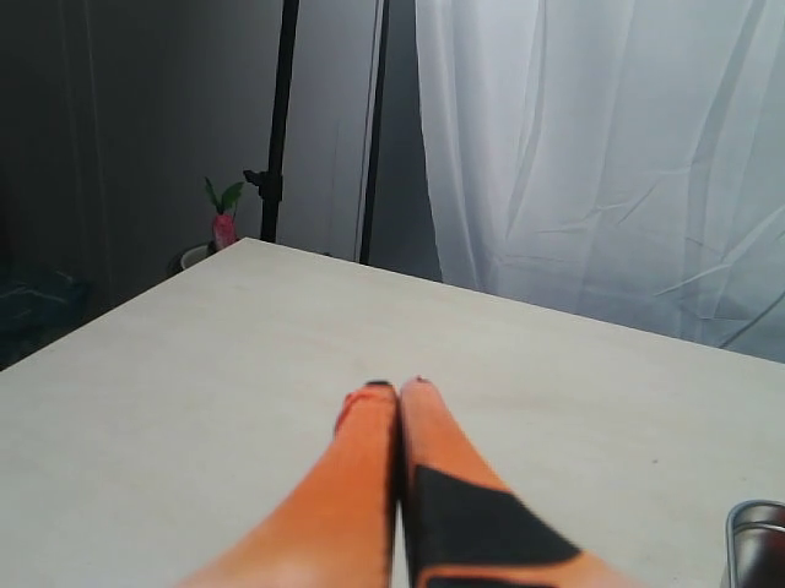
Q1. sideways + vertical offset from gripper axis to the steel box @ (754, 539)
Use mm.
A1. Right 197mm / down 185mm.

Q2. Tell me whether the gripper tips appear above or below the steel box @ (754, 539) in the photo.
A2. Above.

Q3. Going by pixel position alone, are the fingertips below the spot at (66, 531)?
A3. No.

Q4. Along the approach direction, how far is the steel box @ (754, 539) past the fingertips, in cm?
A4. 15.8cm.

